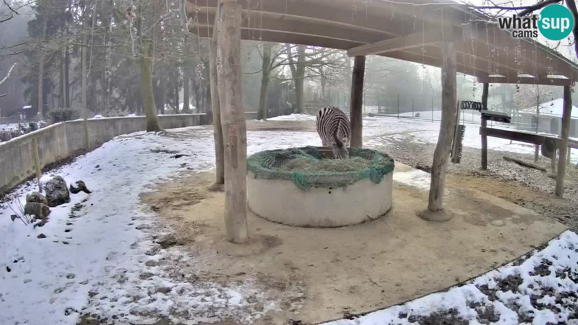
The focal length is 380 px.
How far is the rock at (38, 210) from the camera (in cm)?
587.1
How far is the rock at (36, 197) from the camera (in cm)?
616.0
